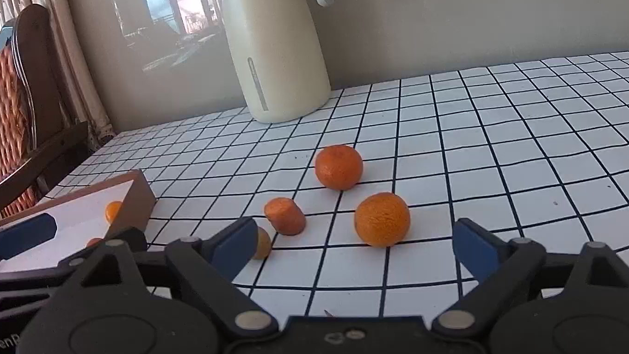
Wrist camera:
Q: I'm about to grab the orange at (381,215). How wide is it?
A: 1.9 centimeters
B: 3.7 centimeters
A: B
Q: Depth to the cream thermos jug, please.
A: 43.9 centimeters
B: 95.7 centimeters
A: A
